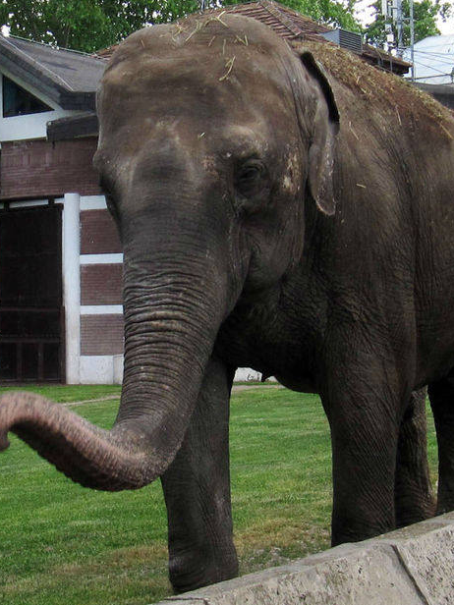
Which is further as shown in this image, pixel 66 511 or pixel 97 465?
pixel 66 511

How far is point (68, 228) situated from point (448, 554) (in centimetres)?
2137

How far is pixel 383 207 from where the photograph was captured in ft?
18.9

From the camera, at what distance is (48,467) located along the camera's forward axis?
36.9 feet

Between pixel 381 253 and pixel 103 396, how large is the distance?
1493 cm

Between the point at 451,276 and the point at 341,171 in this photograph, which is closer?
the point at 341,171

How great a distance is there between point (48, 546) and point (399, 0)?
143ft

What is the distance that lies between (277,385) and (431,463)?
10368 mm

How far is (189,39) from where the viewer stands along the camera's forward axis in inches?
204

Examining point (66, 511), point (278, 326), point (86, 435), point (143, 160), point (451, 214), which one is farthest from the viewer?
point (66, 511)

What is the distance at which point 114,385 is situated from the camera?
23.7 meters

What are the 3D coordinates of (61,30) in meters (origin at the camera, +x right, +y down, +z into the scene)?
(-6.60, -10.83, 48.84)

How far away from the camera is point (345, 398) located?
18.0 feet

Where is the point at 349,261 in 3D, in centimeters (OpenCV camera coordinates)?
(56, -19, 558)

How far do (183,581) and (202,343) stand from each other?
1.58m

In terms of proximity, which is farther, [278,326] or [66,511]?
[66,511]

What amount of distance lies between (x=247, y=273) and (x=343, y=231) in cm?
76

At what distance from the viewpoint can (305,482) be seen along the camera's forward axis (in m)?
9.45

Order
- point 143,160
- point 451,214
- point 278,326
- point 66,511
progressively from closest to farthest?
point 143,160 < point 278,326 < point 451,214 < point 66,511

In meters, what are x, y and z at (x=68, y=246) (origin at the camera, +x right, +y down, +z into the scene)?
(-3.26, -1.16, 25.10)

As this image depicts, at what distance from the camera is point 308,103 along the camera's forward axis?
5.31 m

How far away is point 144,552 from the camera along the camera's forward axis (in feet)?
23.2

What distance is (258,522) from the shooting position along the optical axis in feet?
25.6
